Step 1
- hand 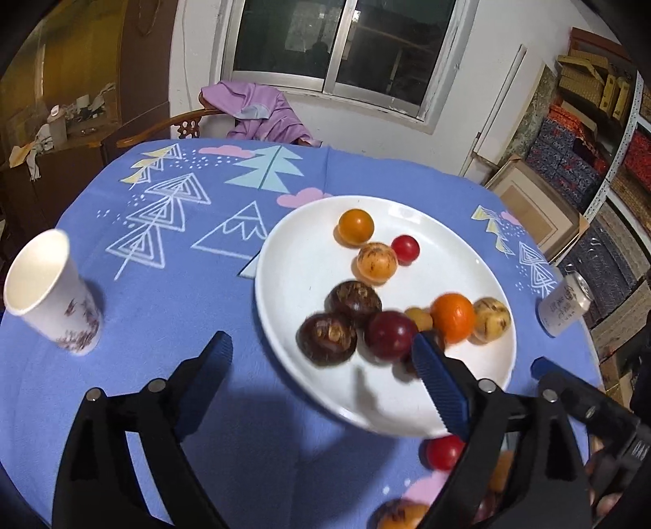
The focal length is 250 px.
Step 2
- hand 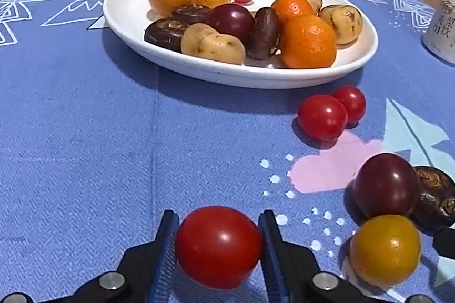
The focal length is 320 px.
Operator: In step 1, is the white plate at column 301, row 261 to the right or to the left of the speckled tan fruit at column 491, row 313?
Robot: Left.
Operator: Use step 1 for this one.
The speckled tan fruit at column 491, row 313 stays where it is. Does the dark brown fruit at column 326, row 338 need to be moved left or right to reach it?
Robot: Right.
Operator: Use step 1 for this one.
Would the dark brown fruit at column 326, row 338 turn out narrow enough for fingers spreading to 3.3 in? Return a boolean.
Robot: True
